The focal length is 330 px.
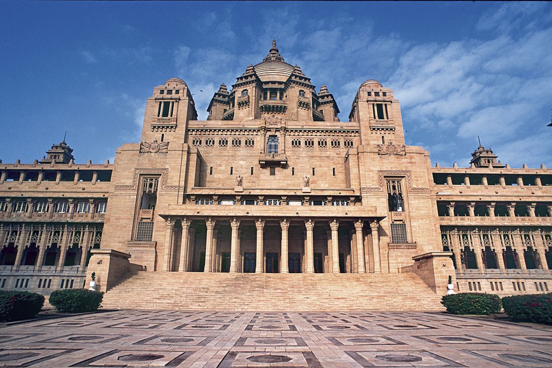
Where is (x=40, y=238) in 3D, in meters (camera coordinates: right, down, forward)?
(-34.02, 7.80, 48.25)

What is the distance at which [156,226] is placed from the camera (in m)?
43.3

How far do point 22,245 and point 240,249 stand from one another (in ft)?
103

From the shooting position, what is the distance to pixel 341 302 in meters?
29.0

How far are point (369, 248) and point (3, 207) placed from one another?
53.5 metres

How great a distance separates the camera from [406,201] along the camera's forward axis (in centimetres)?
4556

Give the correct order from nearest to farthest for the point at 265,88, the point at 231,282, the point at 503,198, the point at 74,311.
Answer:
the point at 74,311, the point at 231,282, the point at 503,198, the point at 265,88

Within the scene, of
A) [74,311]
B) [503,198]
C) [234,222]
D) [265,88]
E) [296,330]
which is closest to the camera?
[296,330]

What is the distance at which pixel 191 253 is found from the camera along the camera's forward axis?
138 feet

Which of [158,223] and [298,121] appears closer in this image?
[158,223]

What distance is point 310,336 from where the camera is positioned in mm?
12812

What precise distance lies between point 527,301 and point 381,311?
10190 millimetres

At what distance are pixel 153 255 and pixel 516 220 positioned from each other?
169 feet

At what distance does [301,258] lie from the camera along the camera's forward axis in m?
45.5

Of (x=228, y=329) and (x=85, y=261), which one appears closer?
(x=228, y=329)

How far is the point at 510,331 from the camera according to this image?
1447 cm

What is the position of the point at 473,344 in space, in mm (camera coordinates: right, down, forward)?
(6586, 5372, 11172)

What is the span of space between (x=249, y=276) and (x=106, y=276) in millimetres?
13624

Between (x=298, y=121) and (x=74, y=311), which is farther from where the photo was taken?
(x=298, y=121)

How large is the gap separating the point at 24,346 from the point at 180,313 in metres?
13.1

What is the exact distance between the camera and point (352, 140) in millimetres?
52188

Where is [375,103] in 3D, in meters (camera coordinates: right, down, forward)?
(15.45, -12.52, 51.88)

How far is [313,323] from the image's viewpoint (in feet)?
58.1
